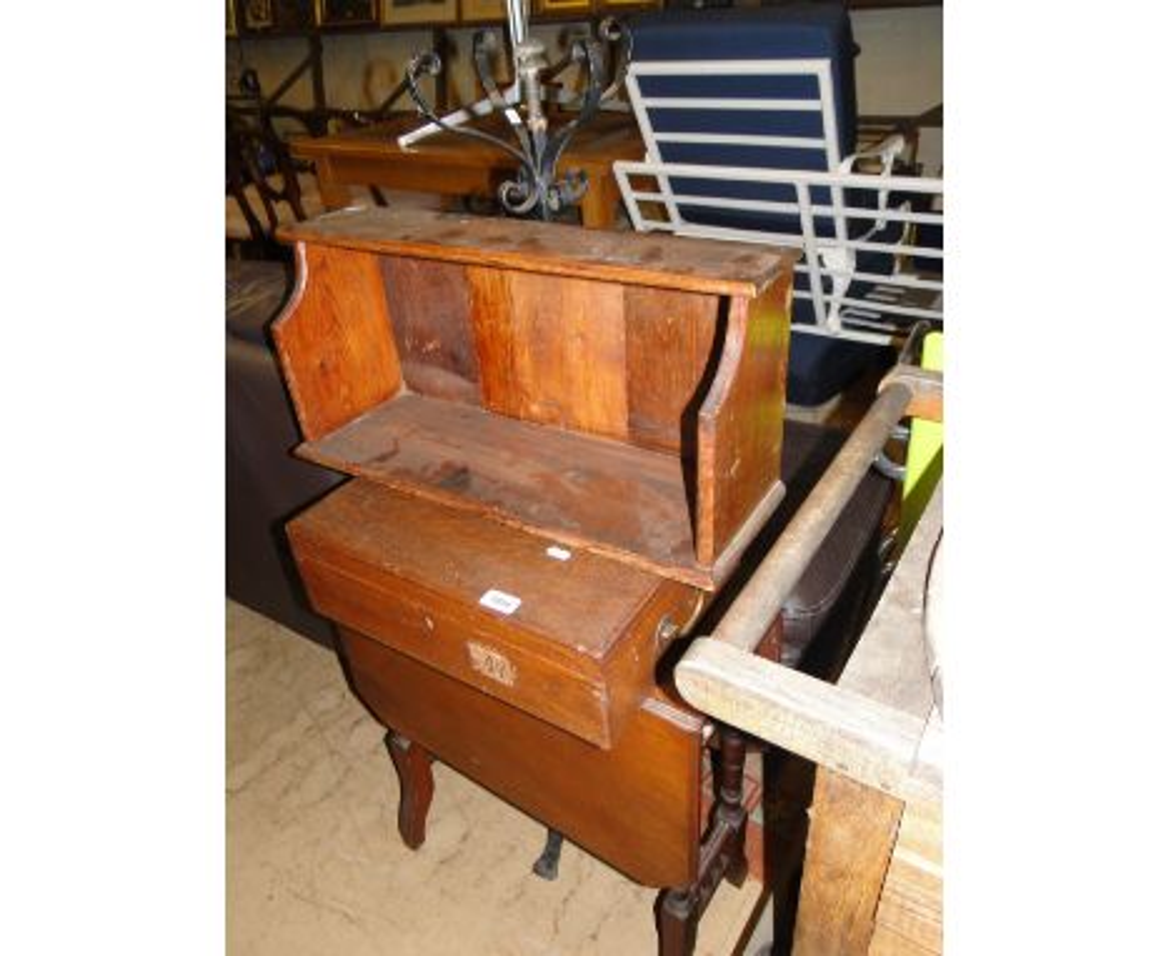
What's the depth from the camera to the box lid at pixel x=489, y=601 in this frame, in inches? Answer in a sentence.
The box lid at pixel x=489, y=601 is at a depth of 40.8 inches.
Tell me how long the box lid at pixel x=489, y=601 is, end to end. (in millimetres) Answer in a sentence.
Measured along its longest side, the box lid at pixel x=489, y=601 is about 420 millimetres.
